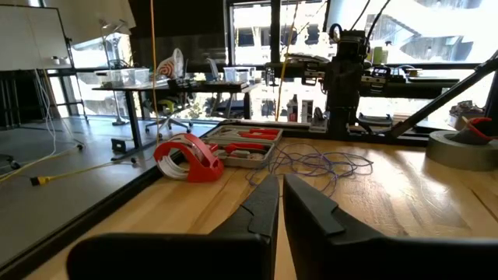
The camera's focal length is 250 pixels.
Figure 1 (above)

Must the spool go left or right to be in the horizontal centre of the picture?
Left.

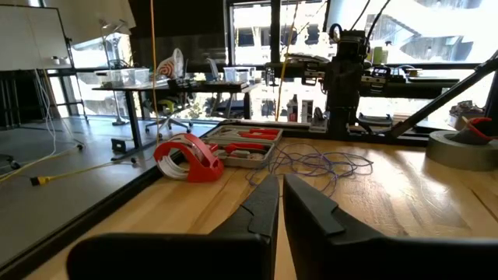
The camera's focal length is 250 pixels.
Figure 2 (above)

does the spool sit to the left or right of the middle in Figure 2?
Right.

